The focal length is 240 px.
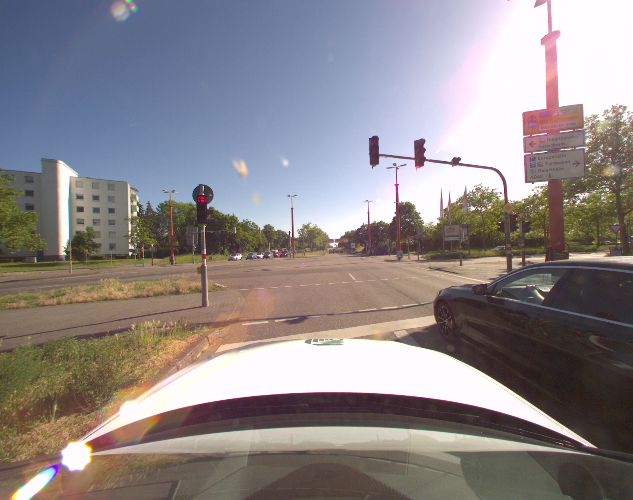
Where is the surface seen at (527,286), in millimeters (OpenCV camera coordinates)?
(2490, 446, 2855)

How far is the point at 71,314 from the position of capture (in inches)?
251

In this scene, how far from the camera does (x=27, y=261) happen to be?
42.5 meters

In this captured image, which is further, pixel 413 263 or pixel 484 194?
pixel 484 194

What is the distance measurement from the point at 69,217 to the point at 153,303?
219 ft

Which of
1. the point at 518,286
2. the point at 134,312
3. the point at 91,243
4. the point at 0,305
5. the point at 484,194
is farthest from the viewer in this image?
the point at 91,243

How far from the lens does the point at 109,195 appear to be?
55338 mm

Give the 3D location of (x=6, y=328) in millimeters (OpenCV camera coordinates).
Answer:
(-6991, 1756, 5259)

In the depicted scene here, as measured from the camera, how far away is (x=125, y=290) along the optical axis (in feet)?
31.2

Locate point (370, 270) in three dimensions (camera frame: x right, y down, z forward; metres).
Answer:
(3.57, 1.57, 17.22)

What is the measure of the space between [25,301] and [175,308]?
6.45 m

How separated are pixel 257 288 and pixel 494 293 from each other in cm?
870

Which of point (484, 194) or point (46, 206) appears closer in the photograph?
point (484, 194)

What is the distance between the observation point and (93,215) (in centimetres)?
5383

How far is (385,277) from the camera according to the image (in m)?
13.1

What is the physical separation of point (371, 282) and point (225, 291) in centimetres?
643

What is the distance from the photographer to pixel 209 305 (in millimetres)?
6936

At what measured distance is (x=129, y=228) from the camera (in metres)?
58.9

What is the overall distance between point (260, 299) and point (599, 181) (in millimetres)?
31705

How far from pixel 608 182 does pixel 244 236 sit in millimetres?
75655

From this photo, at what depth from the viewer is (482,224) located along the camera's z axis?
36870mm

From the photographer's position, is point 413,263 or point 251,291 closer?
point 251,291

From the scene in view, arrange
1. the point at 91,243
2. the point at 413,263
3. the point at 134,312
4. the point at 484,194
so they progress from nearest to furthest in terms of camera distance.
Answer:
the point at 134,312 < the point at 413,263 < the point at 484,194 < the point at 91,243
